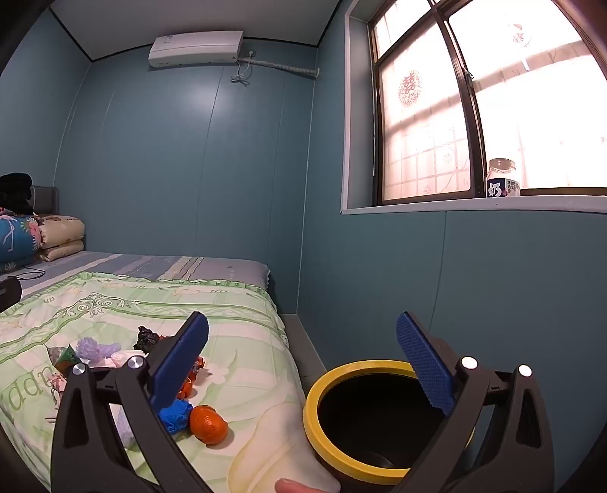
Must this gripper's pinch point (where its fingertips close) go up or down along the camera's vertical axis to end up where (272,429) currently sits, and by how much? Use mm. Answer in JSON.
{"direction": "down", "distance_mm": 223}

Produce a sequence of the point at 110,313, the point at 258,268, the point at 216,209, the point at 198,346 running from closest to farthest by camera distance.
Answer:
1. the point at 198,346
2. the point at 110,313
3. the point at 258,268
4. the point at 216,209

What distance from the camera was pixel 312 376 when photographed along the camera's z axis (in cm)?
110.4

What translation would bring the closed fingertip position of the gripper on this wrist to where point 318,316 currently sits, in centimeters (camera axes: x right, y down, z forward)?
(9.3, 38.8, 123.9)

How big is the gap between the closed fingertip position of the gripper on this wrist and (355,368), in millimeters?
327

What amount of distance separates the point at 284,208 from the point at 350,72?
114.6 cm

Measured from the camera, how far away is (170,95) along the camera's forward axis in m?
1.534

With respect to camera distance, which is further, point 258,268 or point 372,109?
point 258,268

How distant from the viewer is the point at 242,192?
178.0 centimetres

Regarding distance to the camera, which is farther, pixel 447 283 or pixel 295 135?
pixel 295 135

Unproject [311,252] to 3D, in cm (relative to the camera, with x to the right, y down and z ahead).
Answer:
(5.8, 4.7, 162.3)

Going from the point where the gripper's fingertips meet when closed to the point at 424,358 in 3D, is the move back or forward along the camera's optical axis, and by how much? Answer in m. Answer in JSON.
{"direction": "back", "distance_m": 0.048}

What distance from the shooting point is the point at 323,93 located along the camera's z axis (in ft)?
5.012

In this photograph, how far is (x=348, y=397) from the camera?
0.363m

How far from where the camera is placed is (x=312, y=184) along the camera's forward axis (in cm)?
170.7

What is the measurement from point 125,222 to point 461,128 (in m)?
2.300

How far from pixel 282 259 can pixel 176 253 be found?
35.06 inches

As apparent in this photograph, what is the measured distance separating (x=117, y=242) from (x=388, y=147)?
7.162 feet

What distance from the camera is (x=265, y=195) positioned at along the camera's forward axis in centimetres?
181.9

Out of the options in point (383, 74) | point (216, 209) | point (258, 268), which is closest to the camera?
point (383, 74)

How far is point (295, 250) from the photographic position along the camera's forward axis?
6.275ft

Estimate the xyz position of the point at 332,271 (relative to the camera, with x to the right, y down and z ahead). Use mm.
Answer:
(152, 134, 1203)

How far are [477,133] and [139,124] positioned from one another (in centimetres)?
236.6

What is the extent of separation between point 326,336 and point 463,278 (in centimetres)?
93.0

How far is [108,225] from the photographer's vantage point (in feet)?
5.045

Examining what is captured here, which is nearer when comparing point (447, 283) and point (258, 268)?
point (447, 283)

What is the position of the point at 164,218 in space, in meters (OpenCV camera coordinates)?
(-1.140, -0.224, 1.664)
